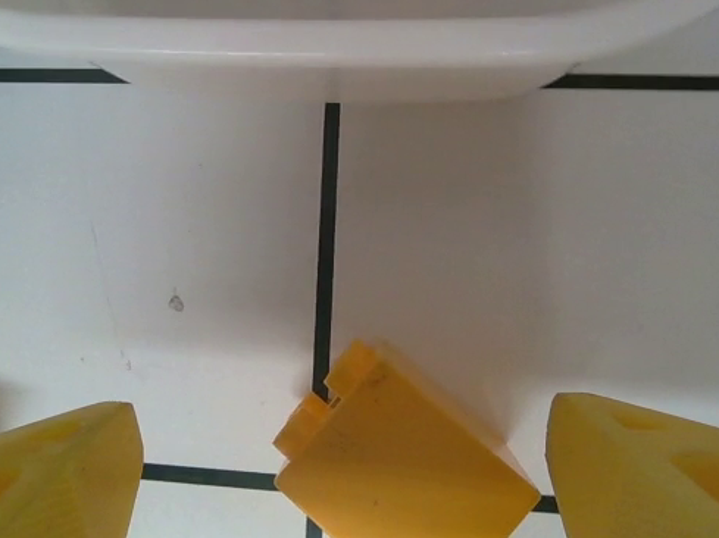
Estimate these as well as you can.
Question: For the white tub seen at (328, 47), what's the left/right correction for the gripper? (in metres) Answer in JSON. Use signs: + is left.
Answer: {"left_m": 0.002}

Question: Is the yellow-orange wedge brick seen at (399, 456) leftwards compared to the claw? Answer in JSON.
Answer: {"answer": false}

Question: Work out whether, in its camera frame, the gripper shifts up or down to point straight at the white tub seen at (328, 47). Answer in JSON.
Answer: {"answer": "up"}

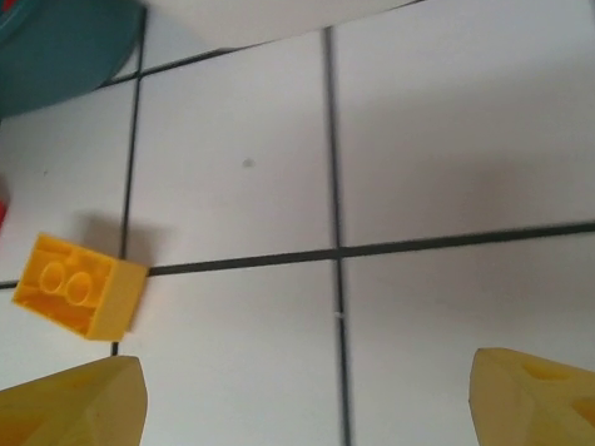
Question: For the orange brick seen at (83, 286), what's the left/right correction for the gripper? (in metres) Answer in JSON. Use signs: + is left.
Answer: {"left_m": 0.087}

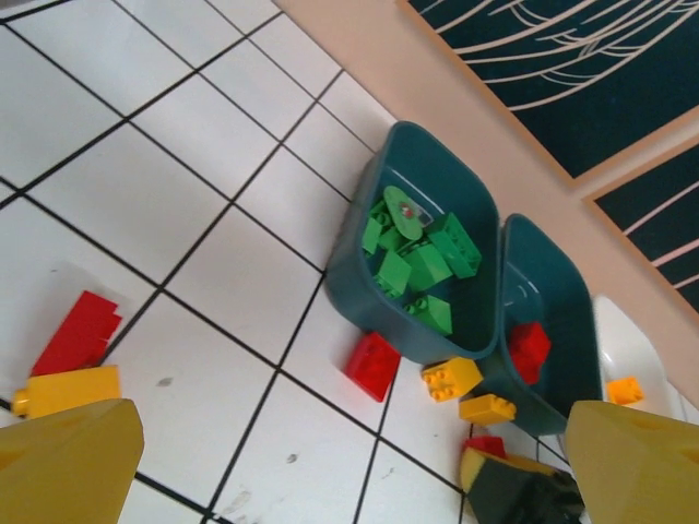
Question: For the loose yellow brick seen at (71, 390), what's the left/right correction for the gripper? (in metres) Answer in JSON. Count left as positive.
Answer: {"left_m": 0.136}

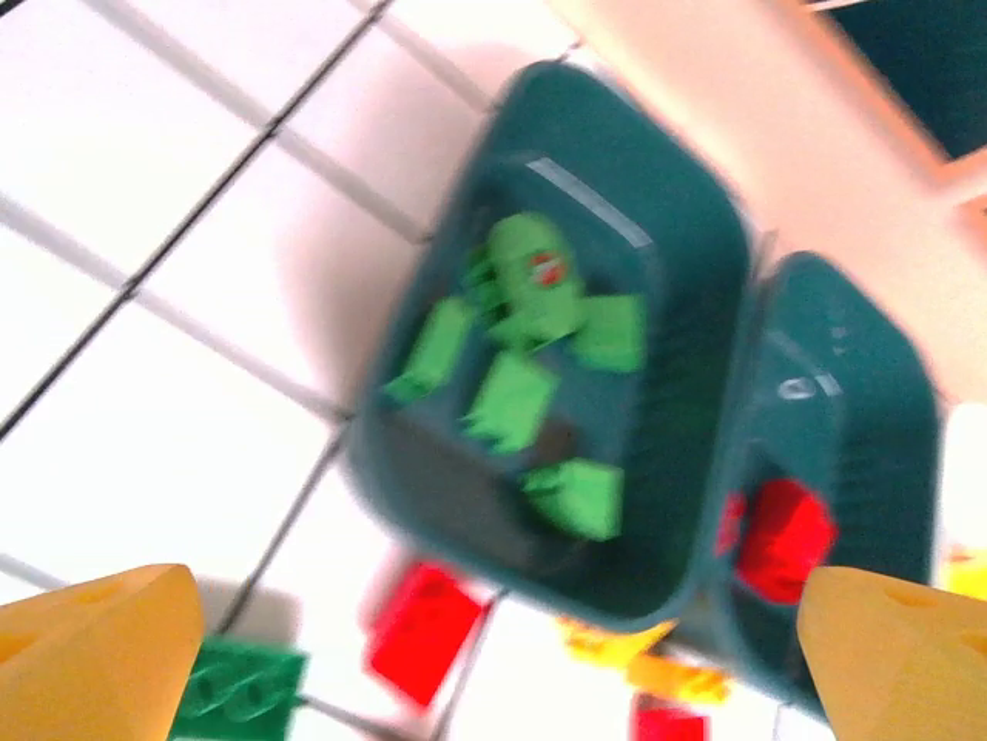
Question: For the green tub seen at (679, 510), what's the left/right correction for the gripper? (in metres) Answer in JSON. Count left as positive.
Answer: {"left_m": -0.083}

